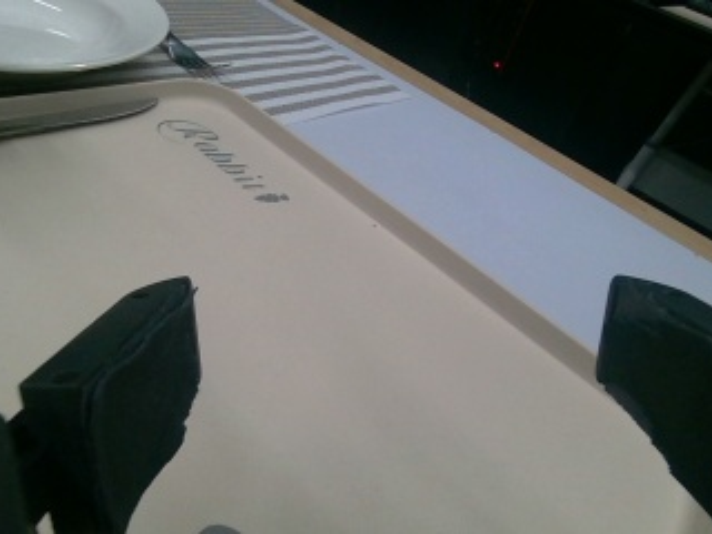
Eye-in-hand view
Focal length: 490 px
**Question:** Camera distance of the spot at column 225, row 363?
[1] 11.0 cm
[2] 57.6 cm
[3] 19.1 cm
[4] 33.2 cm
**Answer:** [3] 19.1 cm

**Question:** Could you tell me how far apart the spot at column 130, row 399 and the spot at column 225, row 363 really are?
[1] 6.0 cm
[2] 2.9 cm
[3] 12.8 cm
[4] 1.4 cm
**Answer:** [3] 12.8 cm

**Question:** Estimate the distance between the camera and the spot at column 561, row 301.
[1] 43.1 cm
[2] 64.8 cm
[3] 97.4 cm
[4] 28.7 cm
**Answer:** [4] 28.7 cm

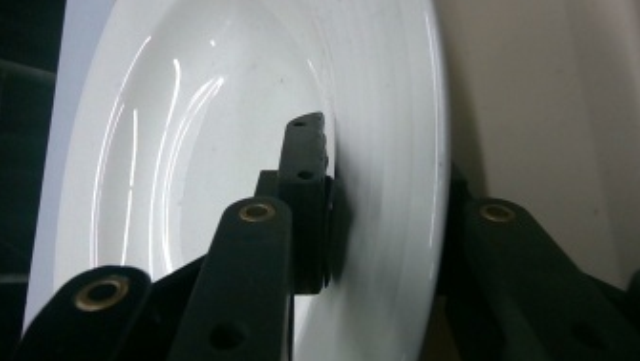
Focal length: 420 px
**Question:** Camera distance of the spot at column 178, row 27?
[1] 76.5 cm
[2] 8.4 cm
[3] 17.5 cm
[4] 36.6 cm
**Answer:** [3] 17.5 cm

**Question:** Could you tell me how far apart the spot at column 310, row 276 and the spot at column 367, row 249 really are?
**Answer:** 1.3 cm

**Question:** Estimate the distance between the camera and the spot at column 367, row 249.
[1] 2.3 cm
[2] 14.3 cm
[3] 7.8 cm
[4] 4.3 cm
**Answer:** [3] 7.8 cm

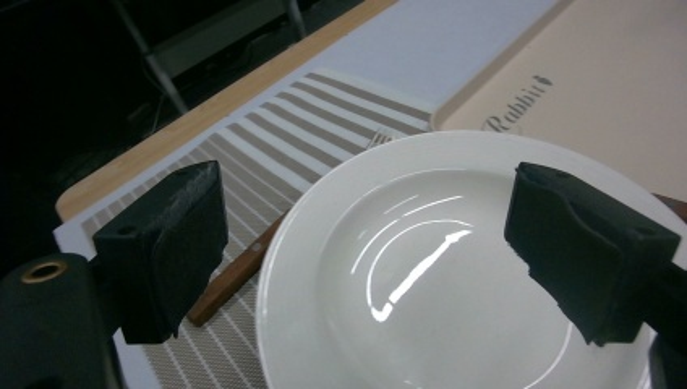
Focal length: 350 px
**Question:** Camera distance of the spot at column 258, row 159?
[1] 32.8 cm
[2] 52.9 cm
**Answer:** [1] 32.8 cm

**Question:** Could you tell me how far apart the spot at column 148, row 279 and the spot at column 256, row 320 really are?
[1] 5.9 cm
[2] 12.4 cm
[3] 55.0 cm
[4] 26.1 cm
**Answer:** [2] 12.4 cm

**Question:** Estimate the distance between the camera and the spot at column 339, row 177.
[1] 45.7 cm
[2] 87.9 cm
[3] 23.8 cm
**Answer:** [3] 23.8 cm

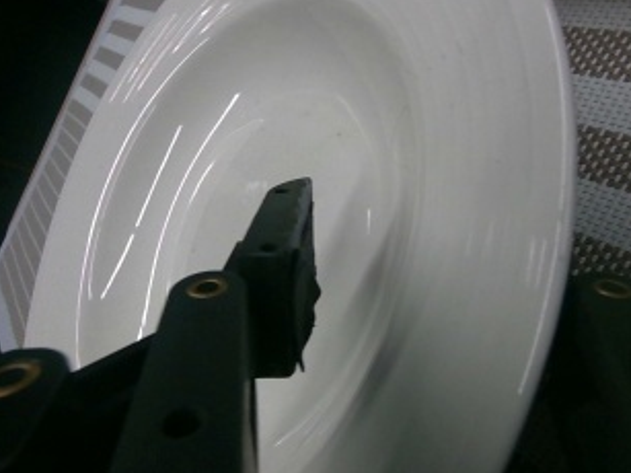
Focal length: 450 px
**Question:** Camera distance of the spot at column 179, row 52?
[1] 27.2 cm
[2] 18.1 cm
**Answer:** [2] 18.1 cm

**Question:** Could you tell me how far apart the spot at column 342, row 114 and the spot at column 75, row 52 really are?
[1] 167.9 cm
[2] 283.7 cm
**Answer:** [1] 167.9 cm

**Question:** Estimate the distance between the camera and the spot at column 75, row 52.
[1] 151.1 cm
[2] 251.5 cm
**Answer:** [1] 151.1 cm

